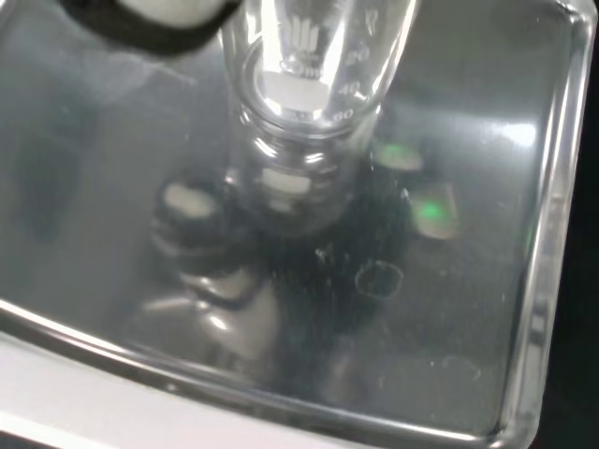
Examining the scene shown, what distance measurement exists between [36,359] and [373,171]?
109mm

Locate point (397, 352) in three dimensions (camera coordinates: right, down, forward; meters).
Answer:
(0.025, 0.034, 0.152)

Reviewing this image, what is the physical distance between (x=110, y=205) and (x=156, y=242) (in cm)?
1.7

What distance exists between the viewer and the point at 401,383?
0.149m

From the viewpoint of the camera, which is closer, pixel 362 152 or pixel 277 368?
pixel 277 368

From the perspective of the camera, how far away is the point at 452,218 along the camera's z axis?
166 millimetres

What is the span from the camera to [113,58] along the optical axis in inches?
6.91

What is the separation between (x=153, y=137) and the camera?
0.550 ft

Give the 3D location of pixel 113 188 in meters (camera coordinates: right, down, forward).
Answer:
(-0.053, -0.010, 0.162)

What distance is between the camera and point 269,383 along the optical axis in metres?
0.147

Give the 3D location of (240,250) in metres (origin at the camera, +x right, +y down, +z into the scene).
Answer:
(-0.017, 0.007, 0.158)

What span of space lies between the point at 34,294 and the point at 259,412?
6.6 cm

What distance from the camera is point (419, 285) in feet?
0.521

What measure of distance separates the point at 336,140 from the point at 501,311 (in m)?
0.068

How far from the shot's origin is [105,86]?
0.172 m

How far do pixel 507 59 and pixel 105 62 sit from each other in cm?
12.6

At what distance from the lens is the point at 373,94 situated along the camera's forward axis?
176mm

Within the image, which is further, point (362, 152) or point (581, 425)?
point (362, 152)

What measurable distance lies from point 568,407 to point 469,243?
0.049m

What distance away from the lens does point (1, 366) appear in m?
0.157
